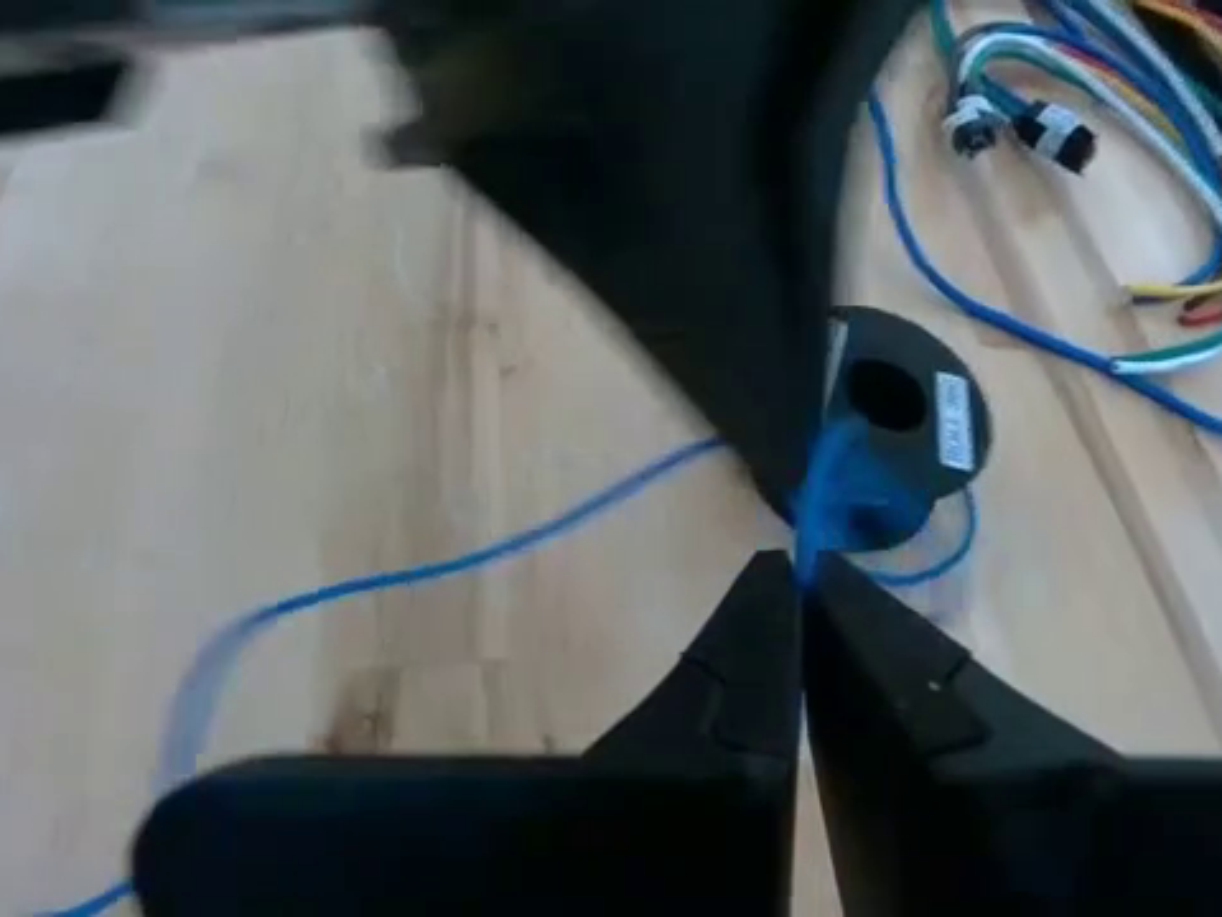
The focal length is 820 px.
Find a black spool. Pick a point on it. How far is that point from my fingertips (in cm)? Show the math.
Where the fingertips would meet: at (802, 590), depth ≈ 10.9 cm
Black spool: at (905, 385), depth ≈ 24.2 cm
Forward = object depth - fingertip depth = 24.2 - 10.9 = 13.3 cm
Right of the fingertips ≈ 4.3 cm
Down from the fingertips ≈ -3.8 cm
Distance = √(forward² + right² + down²) = √(13.3² + 4.3² + (-3.8)²) = 14.5 cm
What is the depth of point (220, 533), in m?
0.194
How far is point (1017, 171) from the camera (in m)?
0.380
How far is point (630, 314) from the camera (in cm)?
13.1
